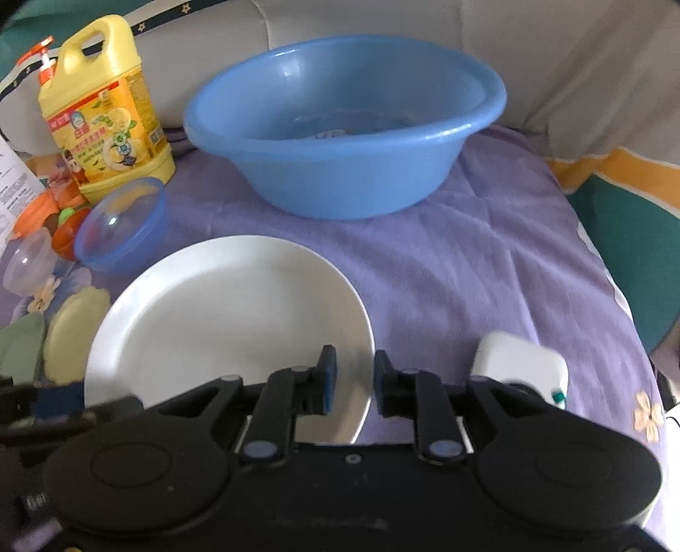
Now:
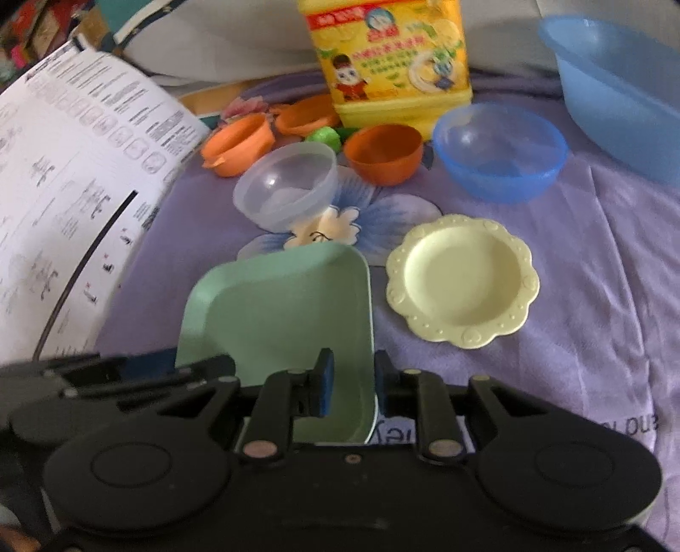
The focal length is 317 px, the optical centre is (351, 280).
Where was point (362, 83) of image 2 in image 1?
[82, 170]
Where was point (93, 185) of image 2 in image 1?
out of view
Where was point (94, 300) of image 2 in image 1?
out of view
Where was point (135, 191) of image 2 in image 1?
out of view
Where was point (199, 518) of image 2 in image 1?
on the gripper
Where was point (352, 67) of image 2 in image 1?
[74, 159]
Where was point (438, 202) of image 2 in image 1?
[92, 275]
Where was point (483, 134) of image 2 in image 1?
[135, 208]
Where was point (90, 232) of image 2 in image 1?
out of view
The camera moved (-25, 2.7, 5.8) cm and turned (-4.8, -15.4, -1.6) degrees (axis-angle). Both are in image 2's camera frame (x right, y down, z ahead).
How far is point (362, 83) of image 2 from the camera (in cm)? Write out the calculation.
In image 1: (82, 170)
Lens distortion: too large to triangulate
Depth ≈ 26.3 cm
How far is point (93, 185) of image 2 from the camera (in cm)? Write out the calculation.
In image 1: out of view, so can't triangulate
Depth ≈ 32.8 cm
